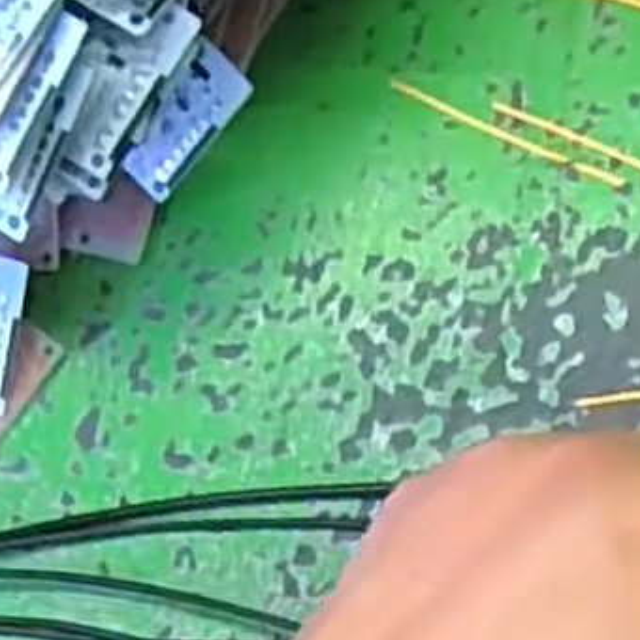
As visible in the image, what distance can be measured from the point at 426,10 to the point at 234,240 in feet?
0.209

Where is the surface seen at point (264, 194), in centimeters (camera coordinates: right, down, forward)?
(-1.1, -2.6, 28.6)

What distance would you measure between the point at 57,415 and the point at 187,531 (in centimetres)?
3.7

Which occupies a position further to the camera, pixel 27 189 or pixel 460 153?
pixel 460 153

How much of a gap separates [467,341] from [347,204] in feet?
0.127

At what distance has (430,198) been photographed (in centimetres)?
28.0

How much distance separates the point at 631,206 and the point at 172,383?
3.94 inches

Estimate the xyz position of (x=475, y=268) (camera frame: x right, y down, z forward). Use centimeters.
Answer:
(3.2, -1.0, 27.5)

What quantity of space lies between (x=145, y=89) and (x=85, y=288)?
0.196ft

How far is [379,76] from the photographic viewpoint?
0.289 meters

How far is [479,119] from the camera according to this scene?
0.283 meters

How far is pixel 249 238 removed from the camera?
0.284 meters

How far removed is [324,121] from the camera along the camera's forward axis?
288mm

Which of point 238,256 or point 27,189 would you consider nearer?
point 27,189

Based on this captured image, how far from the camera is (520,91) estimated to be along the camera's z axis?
0.282 meters

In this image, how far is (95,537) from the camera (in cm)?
27.6

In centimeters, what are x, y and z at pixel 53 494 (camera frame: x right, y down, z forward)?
(-5.4, 3.6, 27.9)

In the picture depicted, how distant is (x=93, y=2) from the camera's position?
231mm

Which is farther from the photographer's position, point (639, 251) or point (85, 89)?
point (639, 251)

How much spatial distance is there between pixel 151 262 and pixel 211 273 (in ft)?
0.043

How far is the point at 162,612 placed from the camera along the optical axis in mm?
268
